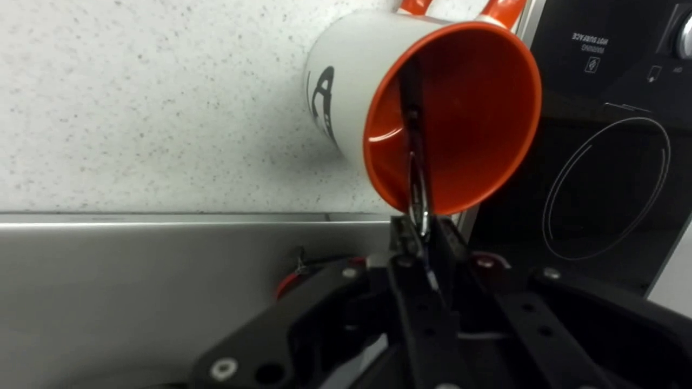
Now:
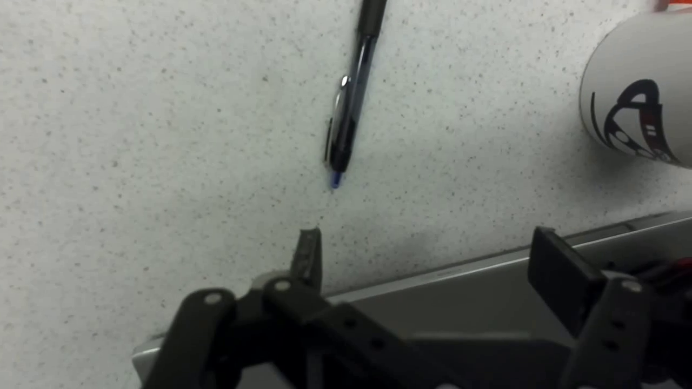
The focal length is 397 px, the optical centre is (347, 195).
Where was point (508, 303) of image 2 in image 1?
[185, 266]
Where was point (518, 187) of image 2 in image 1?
[225, 149]
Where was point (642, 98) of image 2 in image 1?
[326, 85]
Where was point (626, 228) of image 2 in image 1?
[324, 217]
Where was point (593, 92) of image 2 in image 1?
[310, 70]
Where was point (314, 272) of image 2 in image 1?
on the gripper
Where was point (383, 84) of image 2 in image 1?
out of view
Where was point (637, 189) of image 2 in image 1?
[352, 184]
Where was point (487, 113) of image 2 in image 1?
[194, 55]
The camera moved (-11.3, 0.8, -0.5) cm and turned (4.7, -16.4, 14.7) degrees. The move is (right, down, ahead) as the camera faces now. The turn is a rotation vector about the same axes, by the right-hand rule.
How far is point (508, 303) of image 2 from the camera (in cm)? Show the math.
Same point in image 1: (185, 266)
Lens distortion: small
Corrected for the turn = (185, 266) rotated by (-4.7, 16.4, -14.7) degrees = (329, 318)
Shift in x = 329 − 508 = -179 px
Pixels from centre = 329 − 347 = -18 px
Depth = (focal length × move right − pixels from centre × move ahead) / shift = (397 × (-11.3) − (-18) × (-0.5)) / (-179) = (-4486.1 − 9) / (-179) = -4495.1 / (-179) = 25.1 cm
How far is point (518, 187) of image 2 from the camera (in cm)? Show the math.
Same point in image 1: (225, 149)
Lens distortion: small
Corrected for the turn = (225, 149) rotated by (-4.7, 16.4, -14.7) degrees = (338, 200)
Shift in x = 338 − 518 = -180 px
Pixels from centre = 338 − 347 = -9 px
Depth = (focal length × move right − pixels from centre × move ahead) / shift = (397 × (-11.3) − (-9) × (-0.5)) / (-180) = (-4486.1 − 4.5) / (-180) = -4490.6 / (-180) = 24.9 cm
